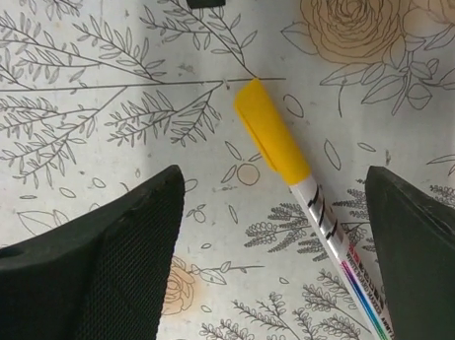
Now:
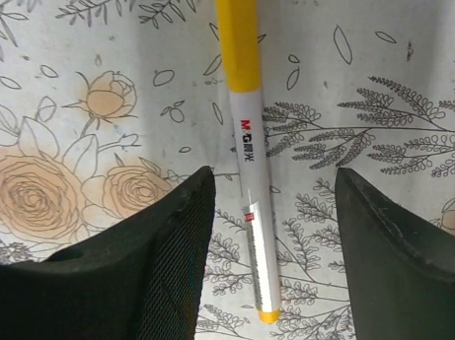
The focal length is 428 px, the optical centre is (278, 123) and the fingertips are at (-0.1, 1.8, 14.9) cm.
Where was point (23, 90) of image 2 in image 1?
[77, 198]
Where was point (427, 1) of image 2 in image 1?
[397, 117]
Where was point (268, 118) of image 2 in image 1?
[275, 217]
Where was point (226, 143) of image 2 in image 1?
[241, 239]
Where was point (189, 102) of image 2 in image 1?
[210, 205]
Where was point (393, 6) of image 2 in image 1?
[369, 122]
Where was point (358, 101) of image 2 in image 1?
[349, 200]
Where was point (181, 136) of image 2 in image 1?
[202, 234]
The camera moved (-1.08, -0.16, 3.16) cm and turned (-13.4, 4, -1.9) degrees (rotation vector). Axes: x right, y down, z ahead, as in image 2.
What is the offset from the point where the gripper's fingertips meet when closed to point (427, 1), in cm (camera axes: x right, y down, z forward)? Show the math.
Match in image 1: (397, 117)
Lens distortion: small
Without the rotation = (397, 117) rotated by (13.4, -4, 1.9) degrees = (370, 19)
Parallax in x = 370 - 427 = -57 px
Pixels from centre = 370 - 278 = 92 px
Depth = (focal length * move right - pixels from centre * move ahead) / parallax = (428 * (-1.08) - 92 * 3.16) / (-57) = (-462.24 - 290.72) / (-57) = -752.96 / (-57) = 13.2 cm
Right of the camera = (x - centre x) * depth / focal length = (427 - 278) * 13.2 / 428 = 4.6 cm
Down from the camera = (y - centre y) * depth / focal length = (1 - 123) * 13.2 / 428 = -3.8 cm
Offset = (right, down, depth) - fingertips = (4.6, -3.8, 13.2) - (-0.1, 1.8, 14.9) = (4.7, -5.6, -1.7) cm
Would closing now pinch that exact spot? no
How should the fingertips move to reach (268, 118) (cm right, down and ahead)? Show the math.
Match in image 1: (275, 217)
Lens distortion: small
Without the rotation = (275, 217) rotated by (13.4, -4, 1.9) degrees = (244, 115)
Parallax in x = 244 - 268 = -24 px
Pixels from centre = 244 - 278 = -34 px
Depth = (focal length * move right - pixels from centre * move ahead) / parallax = (428 * (-1.08) - (-34) * 3.16) / (-24) = (-462.24 - (-107.44)) / (-24) = -354.8 / (-24) = 14.8 cm
Right of the camera = (x - centre x) * depth / focal length = (268 - 278) * 14.8 / 428 = -0.3 cm
Down from the camera = (y - centre y) * depth / focal length = (118 - 123) * 14.8 / 428 = -0.2 cm
Offset = (right, down, depth) - fingertips = (-0.3, -0.2, 14.8) - (-0.1, 1.8, 14.9) = (-0.2, -2.0, -0.1) cm
Would closing now pinch that exact spot? maybe
